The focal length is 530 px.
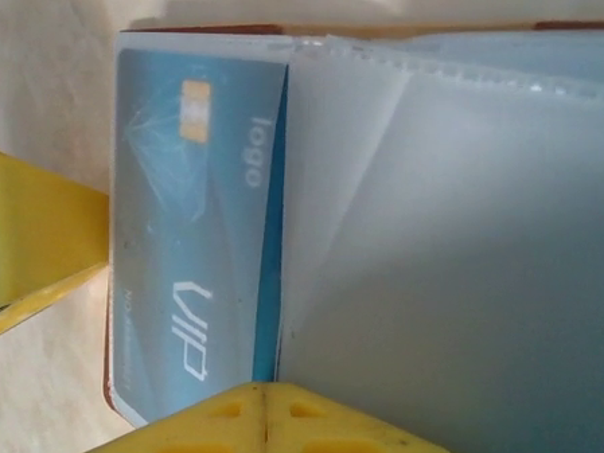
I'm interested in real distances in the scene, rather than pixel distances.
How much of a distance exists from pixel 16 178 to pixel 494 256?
3.86 inches

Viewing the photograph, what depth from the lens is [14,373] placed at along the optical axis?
0.215 meters

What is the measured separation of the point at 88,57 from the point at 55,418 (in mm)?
133

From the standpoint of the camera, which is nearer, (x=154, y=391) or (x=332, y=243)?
(x=332, y=243)

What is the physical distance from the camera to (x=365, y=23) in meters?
0.087

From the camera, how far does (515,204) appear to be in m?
0.065

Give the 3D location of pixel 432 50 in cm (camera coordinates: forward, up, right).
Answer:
(7.1, 2.3, 1.7)

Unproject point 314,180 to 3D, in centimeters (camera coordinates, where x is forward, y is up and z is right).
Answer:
(8.3, 0.7, 0.2)

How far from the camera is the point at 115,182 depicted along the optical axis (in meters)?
0.120

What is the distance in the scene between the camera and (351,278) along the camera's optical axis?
0.266 feet

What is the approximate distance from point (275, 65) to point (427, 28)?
2.4cm

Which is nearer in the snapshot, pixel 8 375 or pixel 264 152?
pixel 264 152

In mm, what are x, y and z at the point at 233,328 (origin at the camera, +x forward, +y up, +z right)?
(98, -19, -13)

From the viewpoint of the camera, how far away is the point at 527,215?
6.4 cm

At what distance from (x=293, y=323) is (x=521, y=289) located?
0.038 m

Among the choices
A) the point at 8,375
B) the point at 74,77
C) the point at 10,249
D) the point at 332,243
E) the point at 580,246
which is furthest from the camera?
the point at 8,375

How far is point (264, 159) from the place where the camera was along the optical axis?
8.8 cm

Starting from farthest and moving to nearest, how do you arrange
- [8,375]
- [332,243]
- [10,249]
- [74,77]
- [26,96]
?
1. [8,375]
2. [26,96]
3. [74,77]
4. [10,249]
5. [332,243]

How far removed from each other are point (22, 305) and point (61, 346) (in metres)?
0.070

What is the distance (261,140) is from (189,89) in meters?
0.021

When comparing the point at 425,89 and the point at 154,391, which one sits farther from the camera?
the point at 154,391

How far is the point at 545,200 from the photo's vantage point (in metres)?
0.063

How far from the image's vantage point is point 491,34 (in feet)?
0.223
